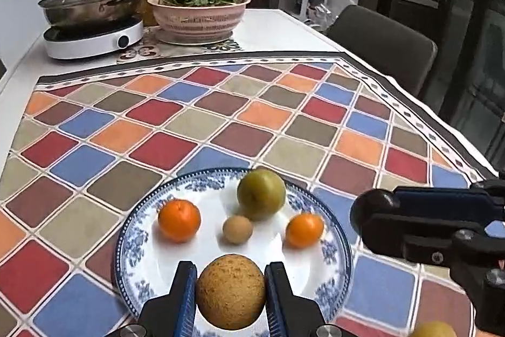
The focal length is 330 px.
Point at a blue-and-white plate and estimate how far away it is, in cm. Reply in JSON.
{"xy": [145, 258], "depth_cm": 29.1}
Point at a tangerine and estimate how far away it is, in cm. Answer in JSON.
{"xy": [178, 219], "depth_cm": 29.7}
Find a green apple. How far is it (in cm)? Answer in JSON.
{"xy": [262, 194], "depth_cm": 31.6}
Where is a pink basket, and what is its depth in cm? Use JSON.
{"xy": [193, 21], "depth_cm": 65.6}
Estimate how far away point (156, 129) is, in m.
0.46
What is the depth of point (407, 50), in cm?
68.8
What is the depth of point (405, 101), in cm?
59.2
